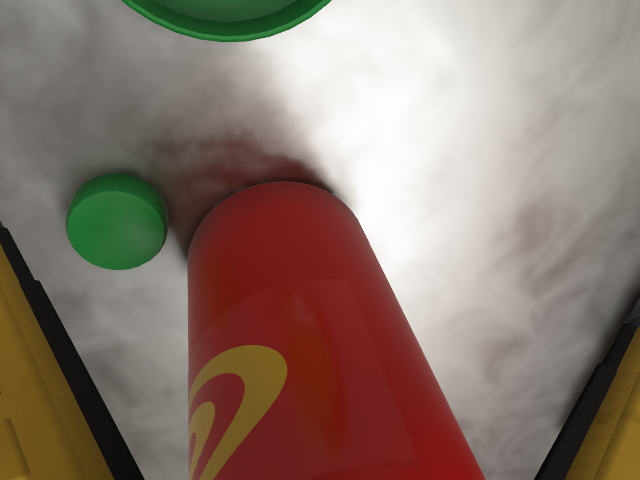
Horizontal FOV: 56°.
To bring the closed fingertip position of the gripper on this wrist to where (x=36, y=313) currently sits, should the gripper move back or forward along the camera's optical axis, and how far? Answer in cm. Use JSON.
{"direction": "back", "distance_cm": 3.2}

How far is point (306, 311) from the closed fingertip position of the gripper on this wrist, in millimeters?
153

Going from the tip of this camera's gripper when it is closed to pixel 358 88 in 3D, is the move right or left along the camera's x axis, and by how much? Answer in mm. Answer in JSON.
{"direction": "right", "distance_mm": 24}

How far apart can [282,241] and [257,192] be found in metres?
0.061

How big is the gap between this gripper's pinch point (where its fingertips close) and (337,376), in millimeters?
124

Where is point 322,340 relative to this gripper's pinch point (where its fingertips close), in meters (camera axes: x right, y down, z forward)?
(0.002, 0.025, 0.136)

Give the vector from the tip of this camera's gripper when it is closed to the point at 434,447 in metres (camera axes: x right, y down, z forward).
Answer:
(0.042, 0.058, 0.100)

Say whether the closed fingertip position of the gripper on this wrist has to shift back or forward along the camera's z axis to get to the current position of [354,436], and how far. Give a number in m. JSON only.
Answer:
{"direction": "forward", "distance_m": 0.093}

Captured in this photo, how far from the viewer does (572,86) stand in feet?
1.287

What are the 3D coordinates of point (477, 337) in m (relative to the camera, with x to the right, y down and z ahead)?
(0.132, 0.082, 0.500)

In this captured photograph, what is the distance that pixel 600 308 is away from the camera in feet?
1.672

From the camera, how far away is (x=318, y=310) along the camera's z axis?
270 millimetres

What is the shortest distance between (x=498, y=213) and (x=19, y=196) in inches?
12.63

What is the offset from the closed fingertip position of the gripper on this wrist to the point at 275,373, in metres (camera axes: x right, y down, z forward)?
(-0.017, 0.037, 0.125)

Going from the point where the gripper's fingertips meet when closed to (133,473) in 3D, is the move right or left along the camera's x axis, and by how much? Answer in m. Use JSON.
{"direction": "left", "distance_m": 0.020}

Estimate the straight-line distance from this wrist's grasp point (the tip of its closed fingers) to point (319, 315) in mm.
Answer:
151

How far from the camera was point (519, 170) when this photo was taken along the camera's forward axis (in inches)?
16.50

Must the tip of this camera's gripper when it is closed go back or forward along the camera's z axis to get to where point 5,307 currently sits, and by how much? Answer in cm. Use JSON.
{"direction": "back", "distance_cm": 3.5}

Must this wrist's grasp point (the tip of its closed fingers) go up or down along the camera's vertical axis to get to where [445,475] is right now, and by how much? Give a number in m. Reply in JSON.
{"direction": "down", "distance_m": 0.064}

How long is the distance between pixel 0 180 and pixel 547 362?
0.456m
